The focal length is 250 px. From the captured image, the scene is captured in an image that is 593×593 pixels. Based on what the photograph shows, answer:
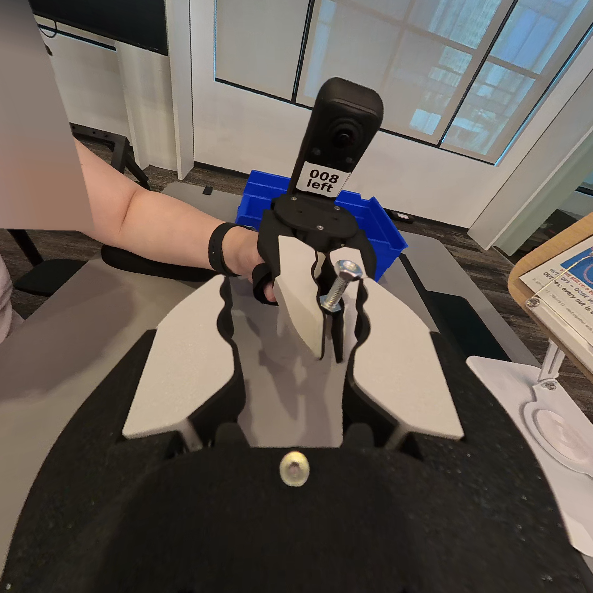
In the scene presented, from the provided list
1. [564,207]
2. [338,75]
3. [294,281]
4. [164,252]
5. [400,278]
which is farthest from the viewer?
[564,207]

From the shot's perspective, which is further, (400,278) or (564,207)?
(564,207)

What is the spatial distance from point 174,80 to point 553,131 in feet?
11.176

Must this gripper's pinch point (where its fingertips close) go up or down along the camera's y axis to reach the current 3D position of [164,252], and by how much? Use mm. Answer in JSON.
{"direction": "up", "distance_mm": 47}

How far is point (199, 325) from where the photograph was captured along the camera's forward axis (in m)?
0.090

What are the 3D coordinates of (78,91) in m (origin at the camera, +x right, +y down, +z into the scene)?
(-1.871, -1.760, 2.137)

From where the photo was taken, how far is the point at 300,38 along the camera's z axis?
2040 mm

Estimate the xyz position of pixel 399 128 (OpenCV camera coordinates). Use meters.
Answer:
(1.034, -1.683, 2.489)

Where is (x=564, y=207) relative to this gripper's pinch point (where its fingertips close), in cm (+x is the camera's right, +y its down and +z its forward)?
(319.3, -105.4, 281.8)

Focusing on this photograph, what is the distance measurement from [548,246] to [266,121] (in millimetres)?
2661

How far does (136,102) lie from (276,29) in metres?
1.274

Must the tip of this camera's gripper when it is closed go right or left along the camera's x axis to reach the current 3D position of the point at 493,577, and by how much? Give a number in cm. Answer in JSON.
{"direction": "right", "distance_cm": 3.0}

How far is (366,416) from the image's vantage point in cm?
7.0

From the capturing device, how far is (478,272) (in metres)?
2.410

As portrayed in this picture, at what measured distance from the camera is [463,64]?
2182 mm

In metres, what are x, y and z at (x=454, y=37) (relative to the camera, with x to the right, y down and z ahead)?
(1.317, -2.153, 2.071)

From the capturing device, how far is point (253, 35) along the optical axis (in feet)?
6.621

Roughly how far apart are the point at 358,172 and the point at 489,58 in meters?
1.355

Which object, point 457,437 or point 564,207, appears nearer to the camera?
point 457,437

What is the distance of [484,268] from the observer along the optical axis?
8.276 ft

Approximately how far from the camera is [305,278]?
0.158 metres

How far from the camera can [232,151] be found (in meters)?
2.509

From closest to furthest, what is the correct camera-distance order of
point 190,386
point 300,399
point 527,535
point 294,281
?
1. point 527,535
2. point 190,386
3. point 294,281
4. point 300,399

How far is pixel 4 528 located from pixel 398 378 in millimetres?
289

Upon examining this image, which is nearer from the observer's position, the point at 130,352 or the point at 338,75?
the point at 130,352

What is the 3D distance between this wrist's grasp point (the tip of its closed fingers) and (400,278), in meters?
0.453

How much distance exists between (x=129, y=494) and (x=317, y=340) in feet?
0.334
